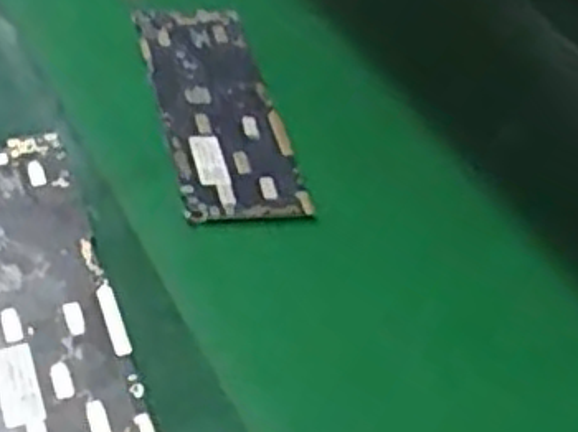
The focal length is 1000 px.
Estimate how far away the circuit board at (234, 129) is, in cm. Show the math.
Edges: (195, 11), (252, 220)
Real span ≈ 8.1 cm
Apparent span = √((252 - 195)² + (220 - 11)²) = 217 px
Distance from the camera = focal length × real span / apparent span = 1000 × 8.1 / 217 = 37.3 cm
